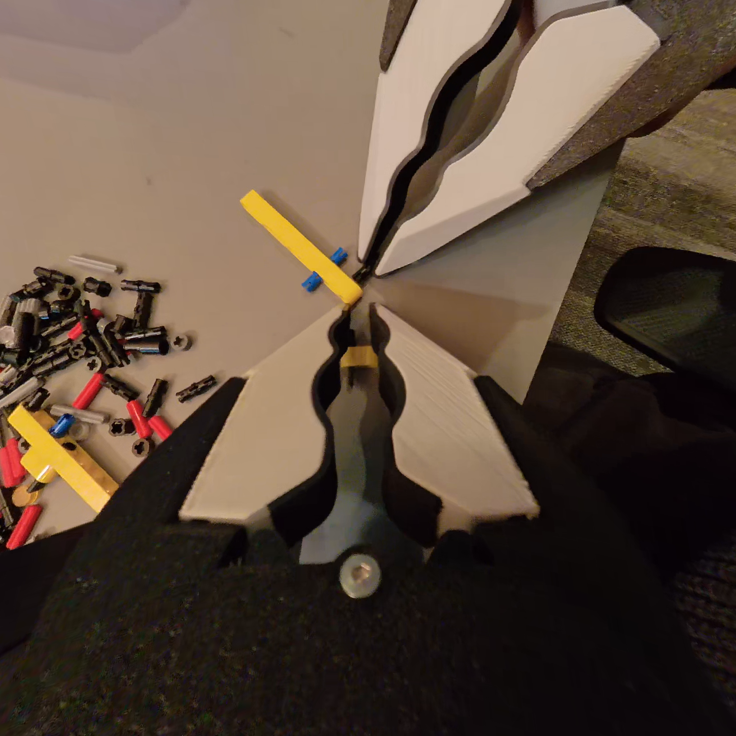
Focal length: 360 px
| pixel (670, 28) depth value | 3.2 inches |
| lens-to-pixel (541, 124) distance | 3.9 inches |
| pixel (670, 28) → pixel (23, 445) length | 9.7 inches |
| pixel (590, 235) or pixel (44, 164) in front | pixel (44, 164) |
